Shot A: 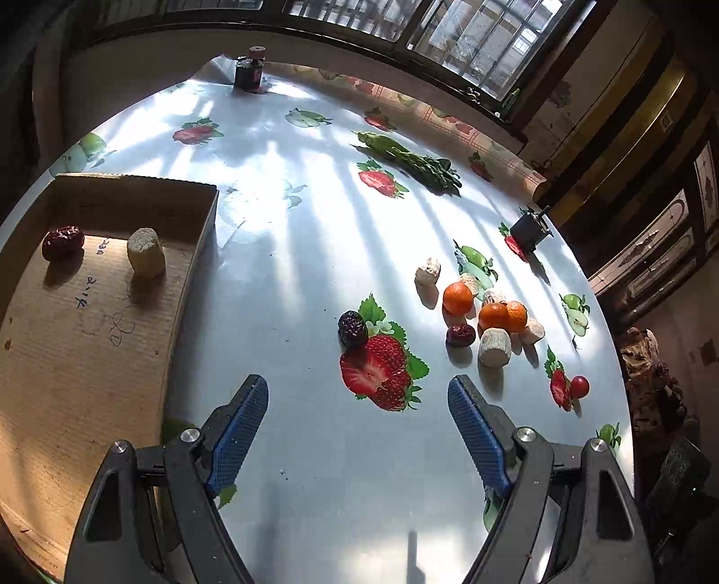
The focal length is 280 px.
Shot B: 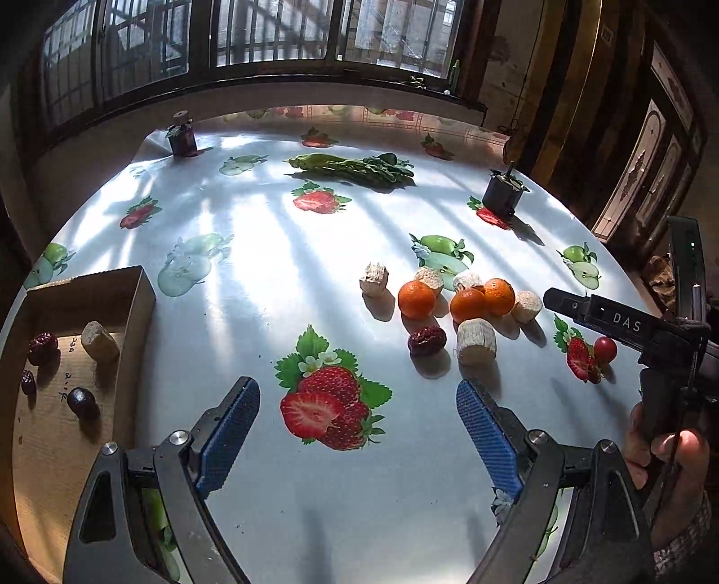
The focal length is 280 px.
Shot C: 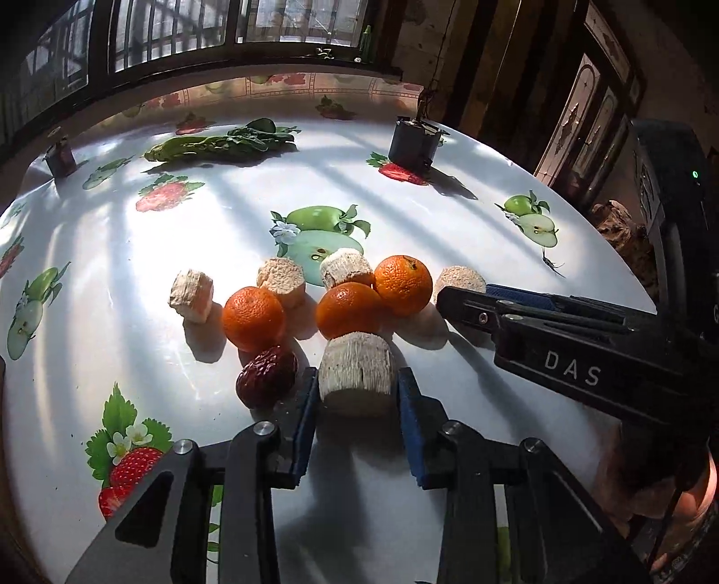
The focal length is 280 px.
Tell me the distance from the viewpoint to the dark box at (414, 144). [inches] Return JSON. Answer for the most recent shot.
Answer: {"value_in": 11.3}
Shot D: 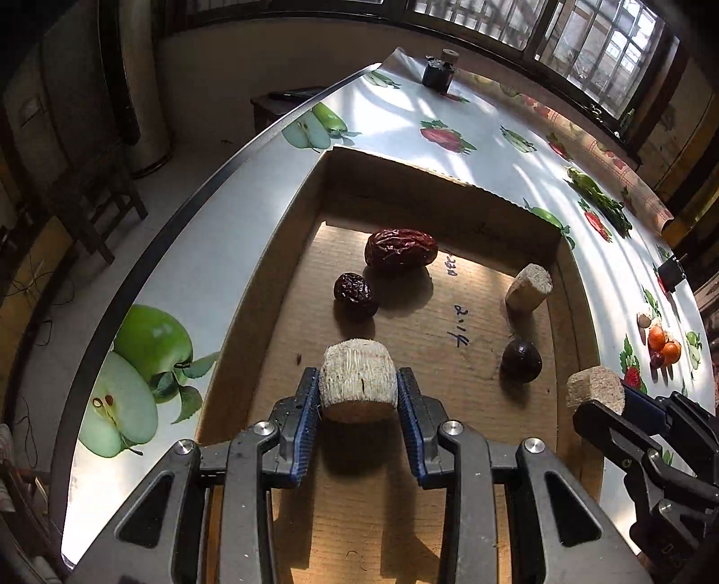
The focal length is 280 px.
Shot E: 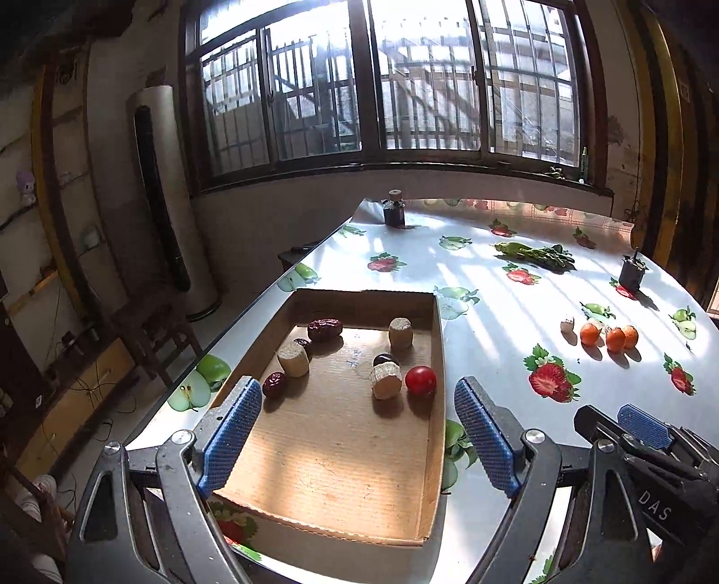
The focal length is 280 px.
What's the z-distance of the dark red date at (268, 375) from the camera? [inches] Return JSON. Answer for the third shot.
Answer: {"value_in": 4.3}
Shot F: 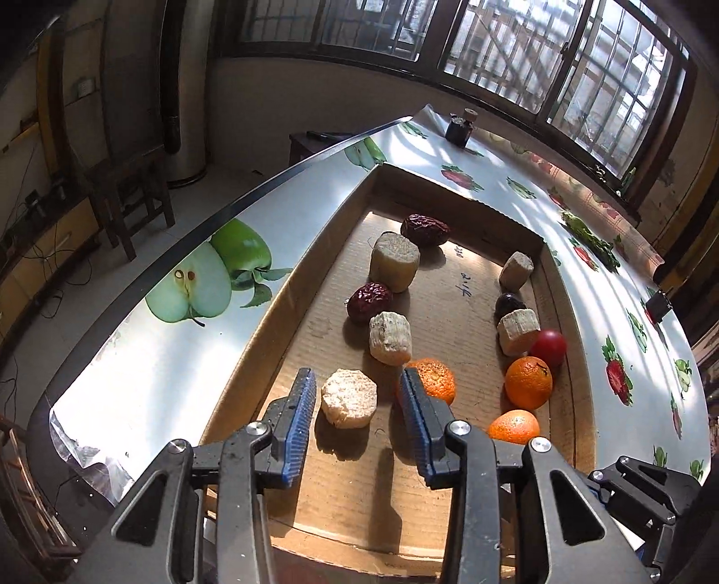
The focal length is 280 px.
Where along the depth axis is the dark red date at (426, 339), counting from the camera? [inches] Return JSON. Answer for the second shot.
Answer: {"value_in": 7.7}
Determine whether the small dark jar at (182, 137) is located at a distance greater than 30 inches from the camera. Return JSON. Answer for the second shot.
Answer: {"value": false}
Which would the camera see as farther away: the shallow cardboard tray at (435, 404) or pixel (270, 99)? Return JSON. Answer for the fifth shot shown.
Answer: {"value": "pixel (270, 99)"}
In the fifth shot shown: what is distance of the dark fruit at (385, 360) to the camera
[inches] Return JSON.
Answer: {"value_in": 11.1}
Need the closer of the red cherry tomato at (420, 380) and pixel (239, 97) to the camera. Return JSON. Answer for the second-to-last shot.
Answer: {"value": "red cherry tomato at (420, 380)"}
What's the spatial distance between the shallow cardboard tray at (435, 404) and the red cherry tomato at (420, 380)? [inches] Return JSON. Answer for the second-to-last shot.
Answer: {"value_in": 1.1}
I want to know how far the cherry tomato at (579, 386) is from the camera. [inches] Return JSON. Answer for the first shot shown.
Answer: {"value_in": 10.6}
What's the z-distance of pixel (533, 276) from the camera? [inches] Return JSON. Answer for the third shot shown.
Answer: {"value_in": 8.6}
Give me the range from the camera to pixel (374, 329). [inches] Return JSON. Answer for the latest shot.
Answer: {"value_in": 5.8}
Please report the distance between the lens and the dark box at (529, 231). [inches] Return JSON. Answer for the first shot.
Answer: {"value_in": 15.9}
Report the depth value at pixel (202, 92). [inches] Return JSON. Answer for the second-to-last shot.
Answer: {"value_in": 52.2}
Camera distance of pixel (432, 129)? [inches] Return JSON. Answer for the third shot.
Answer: {"value_in": 11.5}
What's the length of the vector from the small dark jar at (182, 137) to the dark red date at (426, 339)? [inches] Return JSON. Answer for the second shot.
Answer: {"value_in": 23.1}
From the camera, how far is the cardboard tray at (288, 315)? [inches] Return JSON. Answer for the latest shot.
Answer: {"value_in": 5.5}
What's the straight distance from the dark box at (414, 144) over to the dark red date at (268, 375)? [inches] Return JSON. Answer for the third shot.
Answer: {"value_in": 11.8}
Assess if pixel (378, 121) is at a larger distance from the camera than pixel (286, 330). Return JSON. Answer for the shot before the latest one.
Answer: {"value": true}
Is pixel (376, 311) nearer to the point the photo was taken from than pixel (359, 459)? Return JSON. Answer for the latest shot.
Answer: {"value": false}
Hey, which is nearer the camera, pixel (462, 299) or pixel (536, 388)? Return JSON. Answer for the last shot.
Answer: {"value": "pixel (536, 388)"}
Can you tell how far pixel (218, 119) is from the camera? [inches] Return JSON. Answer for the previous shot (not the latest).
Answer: {"value_in": 57.6}
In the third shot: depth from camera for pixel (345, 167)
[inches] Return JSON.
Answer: {"value_in": 11.0}
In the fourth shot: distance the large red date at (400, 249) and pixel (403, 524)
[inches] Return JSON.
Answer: {"value_in": 5.7}
